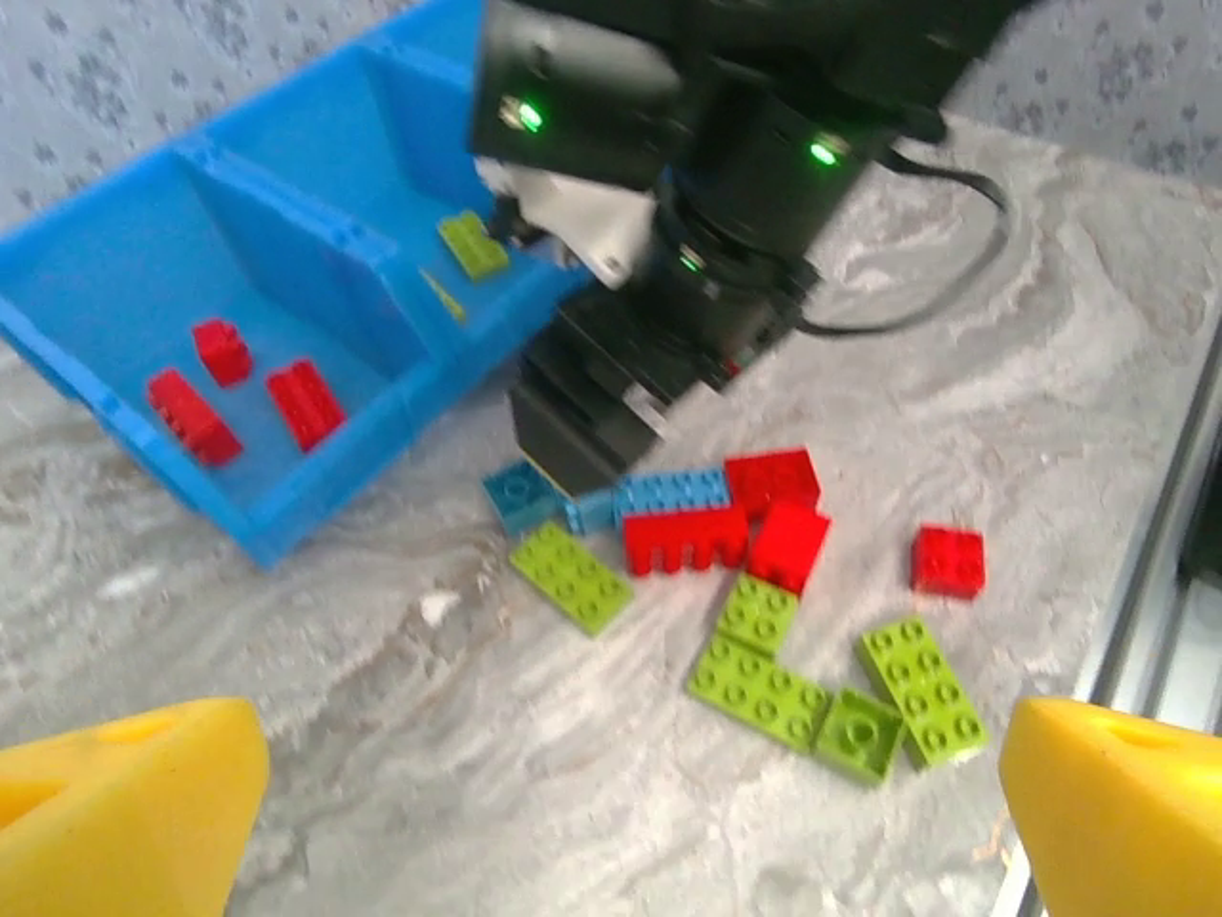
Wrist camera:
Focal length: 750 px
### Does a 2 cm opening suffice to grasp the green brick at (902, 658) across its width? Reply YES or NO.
NO

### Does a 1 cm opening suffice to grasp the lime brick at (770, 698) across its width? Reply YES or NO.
NO

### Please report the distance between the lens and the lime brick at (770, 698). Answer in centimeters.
35.4 cm

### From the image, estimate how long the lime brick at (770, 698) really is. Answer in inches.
2.4 in

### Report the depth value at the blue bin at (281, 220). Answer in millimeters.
428 mm

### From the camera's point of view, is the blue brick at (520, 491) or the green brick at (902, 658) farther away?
The blue brick

